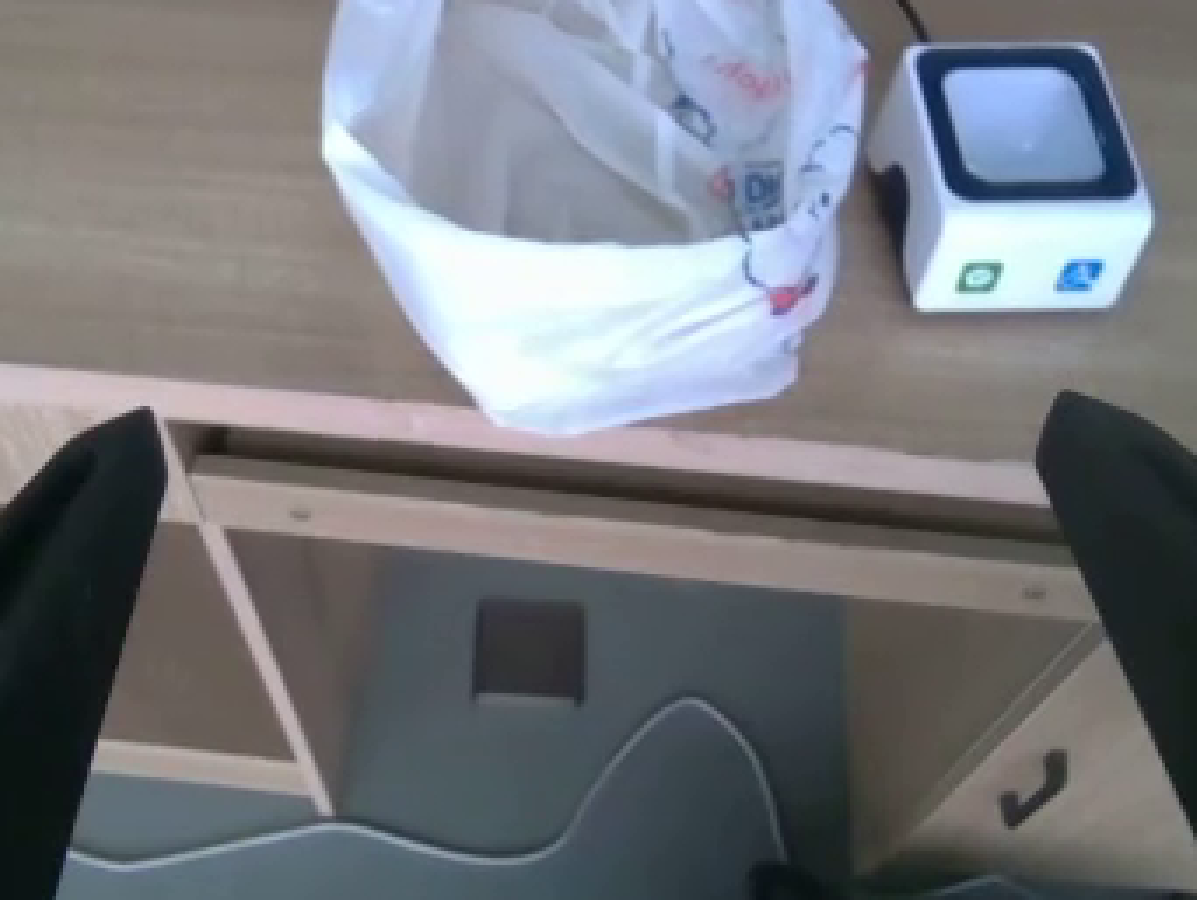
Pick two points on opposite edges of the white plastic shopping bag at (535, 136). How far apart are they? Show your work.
True span ≈ 20.8 cm
Opposite edges: (323, 136), (855, 136)
Span in the image = 855 − 323 = 532 px
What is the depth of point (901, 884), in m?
1.037
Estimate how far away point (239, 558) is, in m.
0.686
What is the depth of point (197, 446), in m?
0.580
